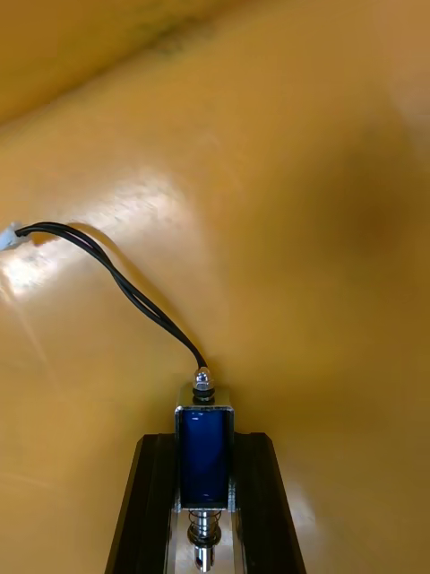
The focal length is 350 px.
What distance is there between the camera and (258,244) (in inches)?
3.96

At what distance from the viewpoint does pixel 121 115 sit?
99 mm

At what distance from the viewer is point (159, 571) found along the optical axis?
61 mm

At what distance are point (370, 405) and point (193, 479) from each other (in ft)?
0.183

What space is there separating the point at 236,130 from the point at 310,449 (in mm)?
96

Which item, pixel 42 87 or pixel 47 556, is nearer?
pixel 42 87

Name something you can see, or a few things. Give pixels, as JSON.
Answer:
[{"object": "black cable", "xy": [116, 278]}]

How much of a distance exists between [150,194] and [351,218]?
57mm

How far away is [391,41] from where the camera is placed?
0.093 meters

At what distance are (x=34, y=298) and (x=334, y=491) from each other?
109mm

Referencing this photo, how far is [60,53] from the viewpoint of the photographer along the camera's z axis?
0.084 meters

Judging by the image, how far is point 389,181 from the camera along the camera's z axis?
3.81 inches

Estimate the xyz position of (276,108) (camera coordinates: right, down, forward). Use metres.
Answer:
(0.019, -0.047, 0.096)

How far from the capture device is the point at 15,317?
10.7cm

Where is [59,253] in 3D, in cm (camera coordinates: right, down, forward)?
(-4.4, -0.7, 10.4)

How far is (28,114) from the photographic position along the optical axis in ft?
0.325
